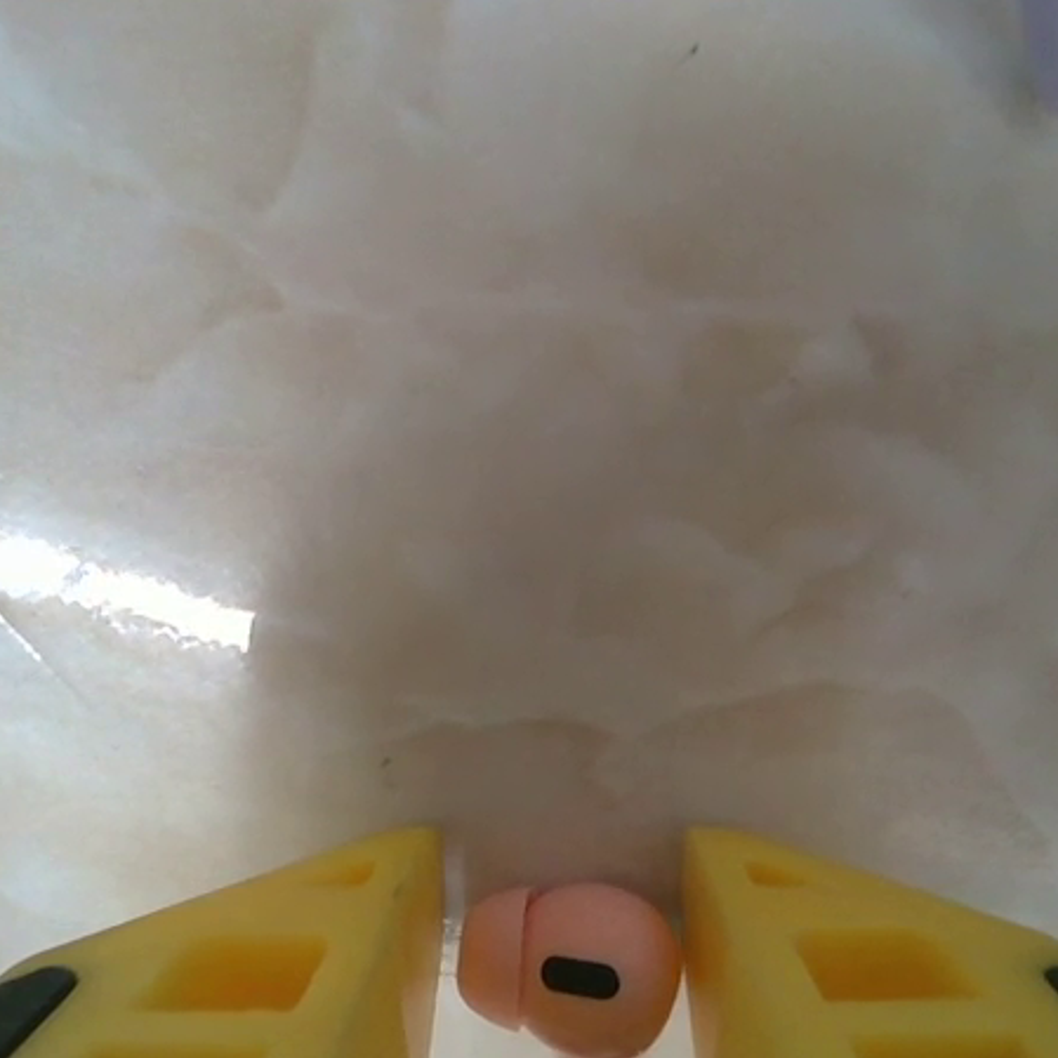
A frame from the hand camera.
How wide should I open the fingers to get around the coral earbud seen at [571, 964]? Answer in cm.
~1.5 cm
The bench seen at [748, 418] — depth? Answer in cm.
~7.7 cm
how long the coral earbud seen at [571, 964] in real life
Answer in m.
~0.020 m
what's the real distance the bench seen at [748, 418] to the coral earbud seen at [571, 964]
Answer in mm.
~52 mm
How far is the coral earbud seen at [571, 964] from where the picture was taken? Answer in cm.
~8.4 cm
